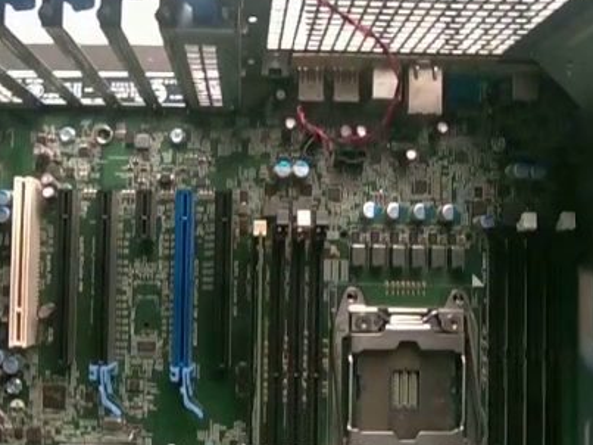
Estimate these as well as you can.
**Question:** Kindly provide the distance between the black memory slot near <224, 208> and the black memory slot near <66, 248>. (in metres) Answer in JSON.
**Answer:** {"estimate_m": 0.084}

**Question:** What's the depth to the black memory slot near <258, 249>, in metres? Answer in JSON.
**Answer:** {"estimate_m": 0.291}

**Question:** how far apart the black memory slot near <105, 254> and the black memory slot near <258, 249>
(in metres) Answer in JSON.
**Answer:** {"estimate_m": 0.080}

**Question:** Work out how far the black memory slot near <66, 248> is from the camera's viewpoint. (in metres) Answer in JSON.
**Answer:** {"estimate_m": 0.299}

